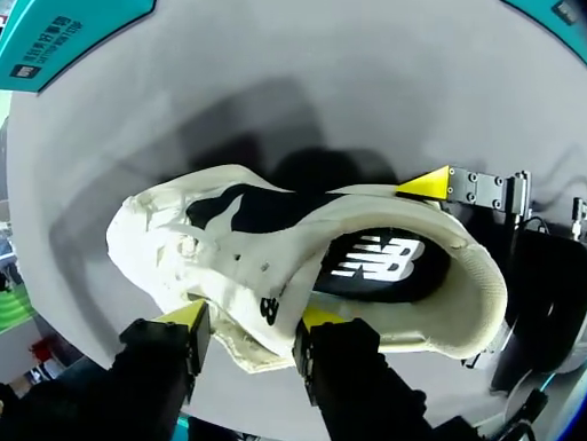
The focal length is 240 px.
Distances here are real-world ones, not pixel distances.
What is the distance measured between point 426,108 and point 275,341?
7.44 inches

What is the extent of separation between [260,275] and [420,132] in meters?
0.158

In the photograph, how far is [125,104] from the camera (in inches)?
7.73

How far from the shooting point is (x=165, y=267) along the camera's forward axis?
13.5 centimetres

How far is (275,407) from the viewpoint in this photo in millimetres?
244

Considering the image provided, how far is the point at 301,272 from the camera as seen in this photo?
94mm

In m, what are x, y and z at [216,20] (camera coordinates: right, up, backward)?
(-0.065, 0.191, -0.163)

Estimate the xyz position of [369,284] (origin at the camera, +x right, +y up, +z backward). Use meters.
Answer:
(0.050, -0.042, -0.150)

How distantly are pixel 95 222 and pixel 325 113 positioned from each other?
0.300 meters

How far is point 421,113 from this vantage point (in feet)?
0.516

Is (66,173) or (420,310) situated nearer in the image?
(420,310)

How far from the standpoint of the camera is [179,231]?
12.7 cm

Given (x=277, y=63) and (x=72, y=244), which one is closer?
(x=277, y=63)

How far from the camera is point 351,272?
0.151m

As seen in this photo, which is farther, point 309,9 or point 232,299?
point 309,9

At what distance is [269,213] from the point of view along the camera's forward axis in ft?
0.386

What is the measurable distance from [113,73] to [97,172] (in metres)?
0.127

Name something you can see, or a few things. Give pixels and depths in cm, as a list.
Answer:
- dark insole [379, 262]: 14.6 cm
- white tongue [247, 294]: 9.8 cm
